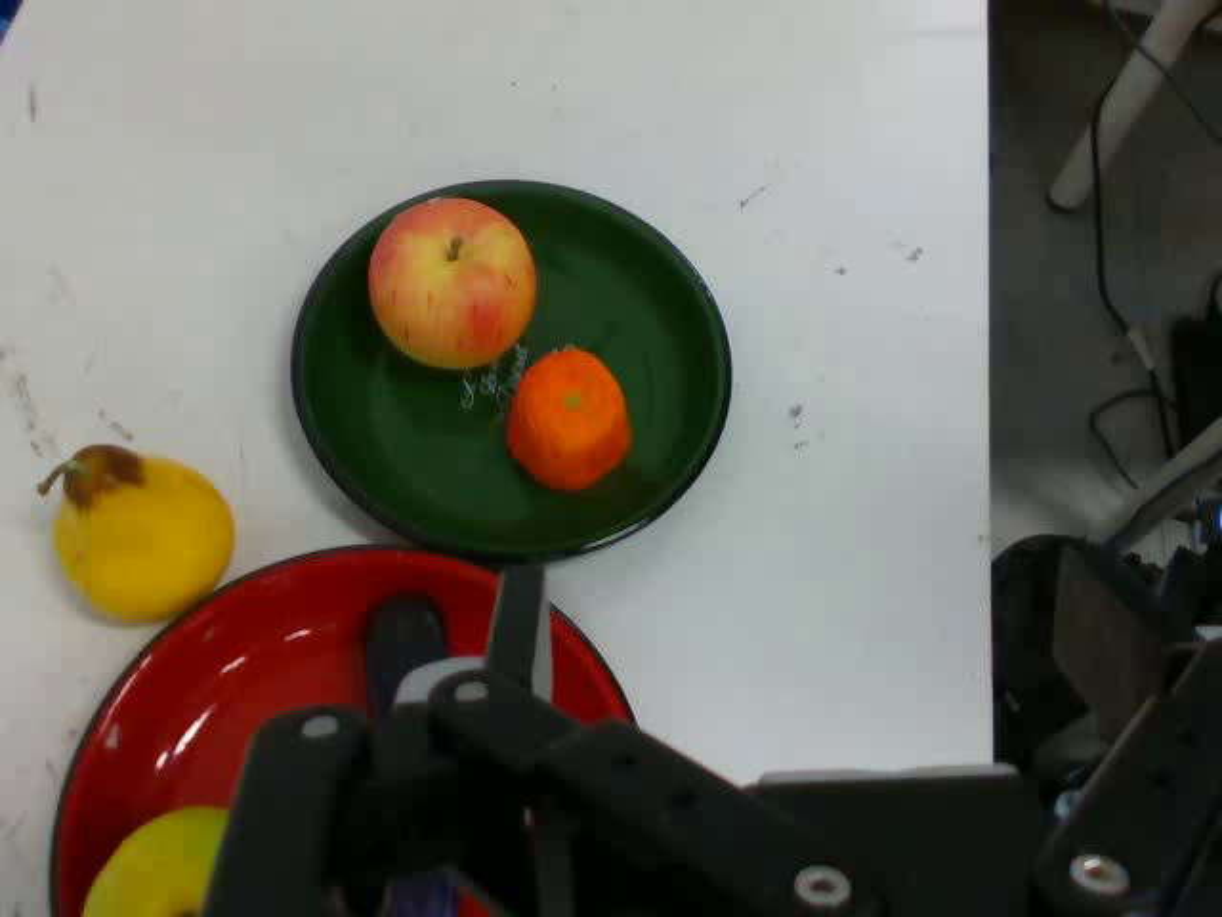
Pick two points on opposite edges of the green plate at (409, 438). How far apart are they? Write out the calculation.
Actual size ≈ 21.9 cm
Edge pixels: (293, 371), (730, 371)
Size in pixels = 730 - 293 = 437 px
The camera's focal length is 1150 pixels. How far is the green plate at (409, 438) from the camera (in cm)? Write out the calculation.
Depth = focal length * actual size / size in pixels = 1150 * 21.9 / 437 = 57.6 cm
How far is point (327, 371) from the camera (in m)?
0.58
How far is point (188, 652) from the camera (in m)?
0.51
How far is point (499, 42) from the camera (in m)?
0.72
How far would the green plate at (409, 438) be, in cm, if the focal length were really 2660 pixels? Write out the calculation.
Depth = focal length * actual size / size in pixels = 2660 * 21.9 / 437 = 133.3 cm
